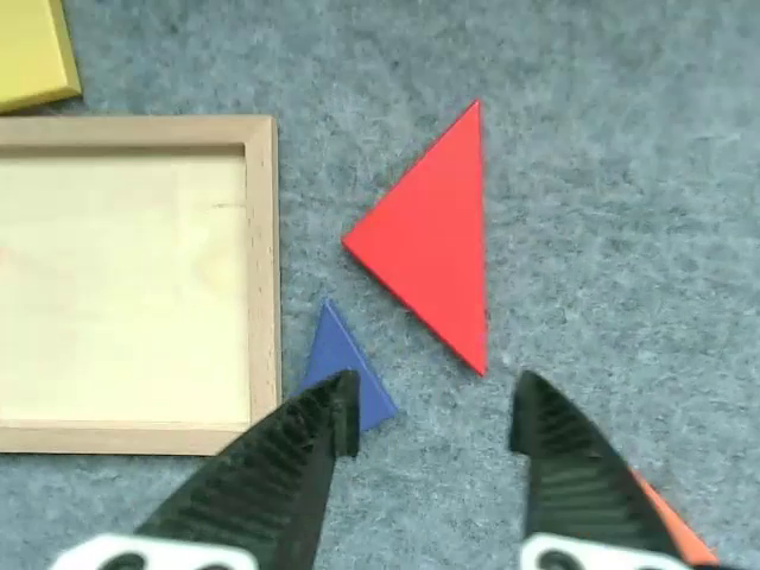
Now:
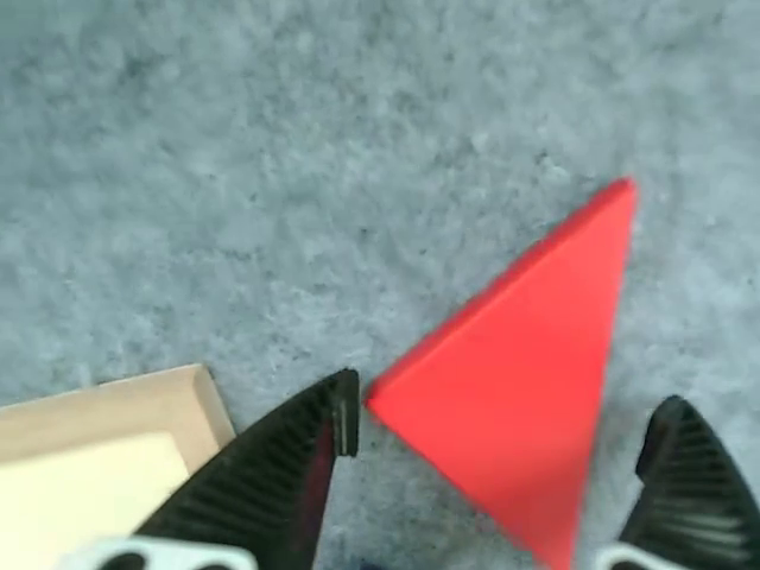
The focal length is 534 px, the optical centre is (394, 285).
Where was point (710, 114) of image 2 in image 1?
[593, 38]
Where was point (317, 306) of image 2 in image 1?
[356, 100]
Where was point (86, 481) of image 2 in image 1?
[165, 186]
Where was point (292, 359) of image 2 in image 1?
[330, 132]
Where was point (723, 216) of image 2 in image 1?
[596, 98]
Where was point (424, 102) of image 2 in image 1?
out of view
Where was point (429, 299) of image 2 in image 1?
[423, 111]
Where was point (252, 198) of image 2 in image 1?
[339, 26]
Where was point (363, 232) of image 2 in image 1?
[396, 60]
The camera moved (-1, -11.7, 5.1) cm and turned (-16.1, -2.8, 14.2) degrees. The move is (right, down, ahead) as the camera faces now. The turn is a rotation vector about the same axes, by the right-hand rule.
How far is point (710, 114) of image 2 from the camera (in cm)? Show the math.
In image 1: (593, 38)
Lens distortion: small
With the camera's turn undone = (593, 38) rotated by (16.1, 2.8, -14.2) degrees = (566, -245)
Parallax in y = -245 - 114 = -359 px
Pixels from centre = -245 - 285 = -530 px
Depth = (focal length · move down - pixels from centre · move ahead) / parallax = (534 · (-11.7) - (-530) · 5.1) / (-359) = (-6247.8 - (-2703)) / (-359) = -3544.8 / (-359) = 9.9 cm
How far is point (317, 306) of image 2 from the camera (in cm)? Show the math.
In image 1: (356, 100)
Lens distortion: small
With the camera's turn undone = (356, 100) rotated by (16.1, 2.8, -14.2) degrees = (307, -74)
Parallax in y = -74 - 306 = -380 px
Pixels from centre = -74 - 285 = -359 px
Depth = (focal length · move down - pixels from centre · move ahead) / parallax = (534 · (-11.7) - (-359) · 5.1) / (-380) = (-6247.8 - (-1830.9)) / (-380) = -4416.9 / (-380) = 11.6 cm
